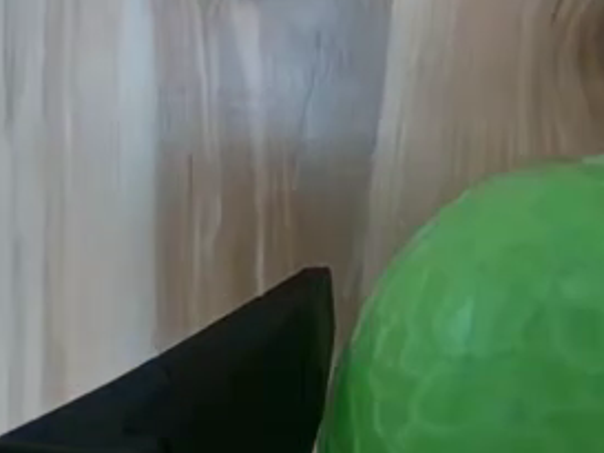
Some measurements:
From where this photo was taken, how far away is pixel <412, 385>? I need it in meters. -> 0.084 meters
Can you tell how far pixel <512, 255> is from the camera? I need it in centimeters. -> 8.0 centimeters
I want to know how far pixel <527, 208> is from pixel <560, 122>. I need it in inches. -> 1.4 inches
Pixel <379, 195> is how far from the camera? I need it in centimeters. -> 11.8 centimeters
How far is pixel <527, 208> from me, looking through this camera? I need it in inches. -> 3.2 inches
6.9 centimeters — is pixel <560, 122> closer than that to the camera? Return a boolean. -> false
